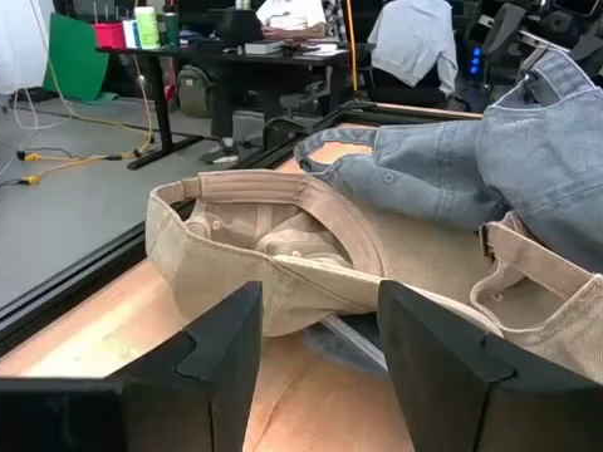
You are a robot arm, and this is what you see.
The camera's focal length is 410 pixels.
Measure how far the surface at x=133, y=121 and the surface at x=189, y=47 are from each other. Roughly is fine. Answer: 1.7m
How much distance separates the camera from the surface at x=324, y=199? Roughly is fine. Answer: 0.3m
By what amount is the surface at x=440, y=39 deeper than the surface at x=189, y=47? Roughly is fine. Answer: 0.5m
